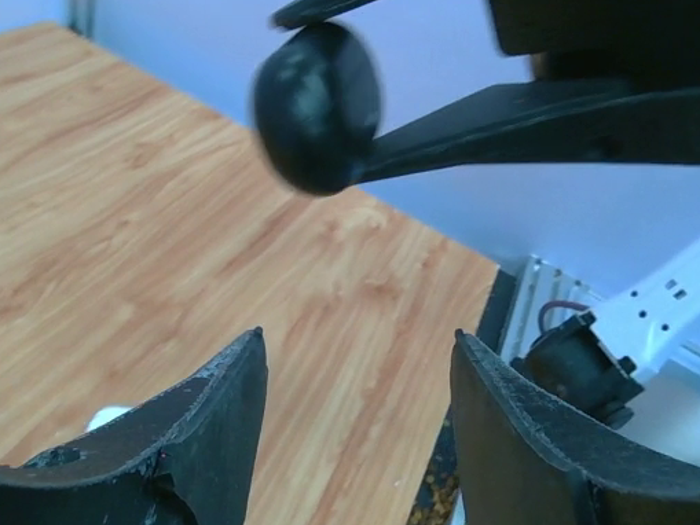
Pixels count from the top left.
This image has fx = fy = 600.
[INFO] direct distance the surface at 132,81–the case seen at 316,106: 73.4 centimeters
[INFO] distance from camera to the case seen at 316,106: 14.6 centimeters
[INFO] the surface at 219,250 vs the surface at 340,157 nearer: the surface at 340,157
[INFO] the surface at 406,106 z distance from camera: 76.6 centimeters
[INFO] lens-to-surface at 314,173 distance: 15.0 centimeters
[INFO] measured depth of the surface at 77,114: 70.3 centimeters
